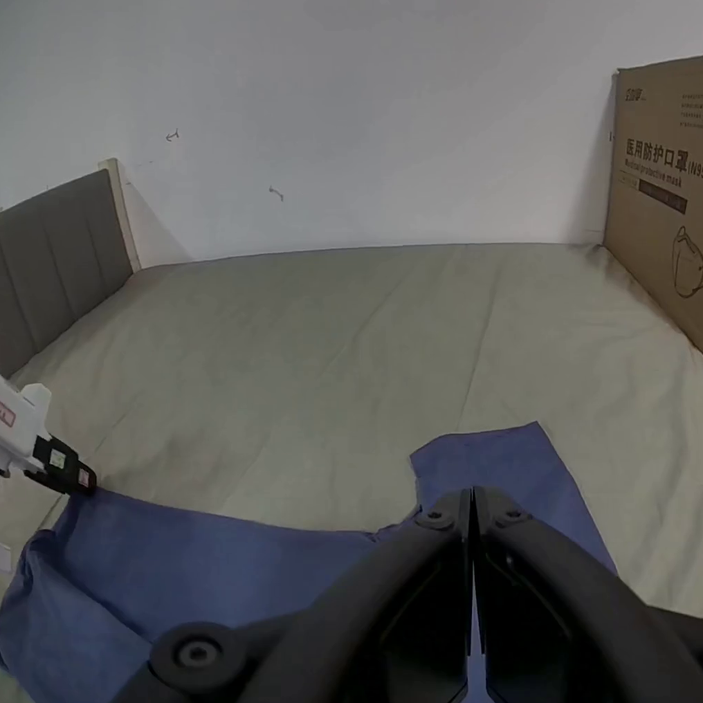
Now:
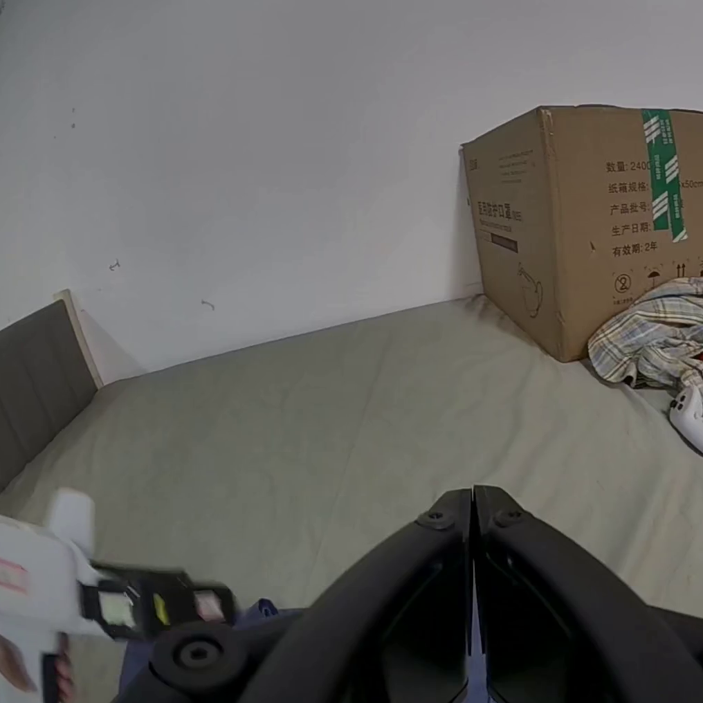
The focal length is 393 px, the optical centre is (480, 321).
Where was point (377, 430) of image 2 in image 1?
[490, 412]
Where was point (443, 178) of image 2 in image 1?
[590, 103]
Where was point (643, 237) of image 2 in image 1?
out of view
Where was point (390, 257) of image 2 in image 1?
[508, 178]
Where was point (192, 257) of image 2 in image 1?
[267, 136]
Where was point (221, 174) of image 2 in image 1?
[320, 44]
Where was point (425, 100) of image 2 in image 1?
[586, 8]
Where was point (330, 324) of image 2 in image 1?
[419, 242]
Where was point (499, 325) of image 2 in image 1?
[632, 293]
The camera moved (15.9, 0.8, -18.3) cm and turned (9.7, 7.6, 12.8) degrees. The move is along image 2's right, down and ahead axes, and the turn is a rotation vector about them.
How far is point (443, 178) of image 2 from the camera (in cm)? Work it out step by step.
Same point in image 1: (590, 103)
Lens distortion: too large to triangulate
Estimated depth ≈ 118.8 cm
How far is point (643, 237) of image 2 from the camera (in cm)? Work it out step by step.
Same point in image 1: out of view, so can't triangulate
Estimated depth ≈ 74.1 cm
